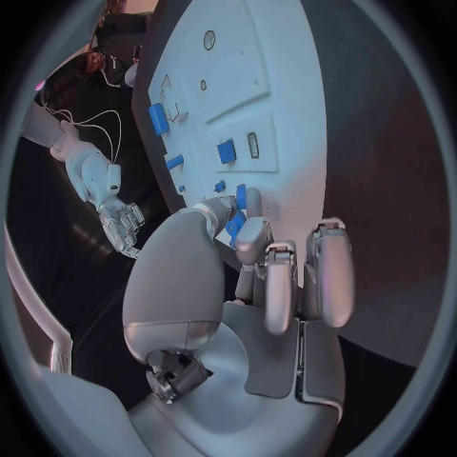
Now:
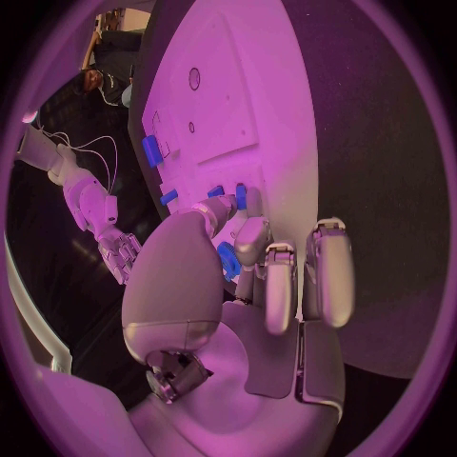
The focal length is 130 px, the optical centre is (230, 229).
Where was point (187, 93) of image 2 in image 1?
[200, 54]
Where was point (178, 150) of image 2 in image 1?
[186, 113]
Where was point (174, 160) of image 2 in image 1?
[181, 125]
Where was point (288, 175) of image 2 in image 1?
[300, 123]
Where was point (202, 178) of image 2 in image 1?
[211, 136]
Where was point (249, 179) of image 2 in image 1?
[261, 126]
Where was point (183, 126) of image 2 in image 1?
[194, 86]
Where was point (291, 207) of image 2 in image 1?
[303, 155]
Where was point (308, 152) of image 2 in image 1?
[318, 100]
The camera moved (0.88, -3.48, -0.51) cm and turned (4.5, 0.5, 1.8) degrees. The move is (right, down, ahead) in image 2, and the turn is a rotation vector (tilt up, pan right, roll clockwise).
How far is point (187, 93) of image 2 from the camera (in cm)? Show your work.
Match in image 1: (200, 54)
Lens distortion: too large to triangulate
Depth by eye ≈ 12.5 cm
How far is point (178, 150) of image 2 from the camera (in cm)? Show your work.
Match in image 1: (186, 113)
Lens distortion: too large to triangulate
Depth by eye ≈ 20.5 cm
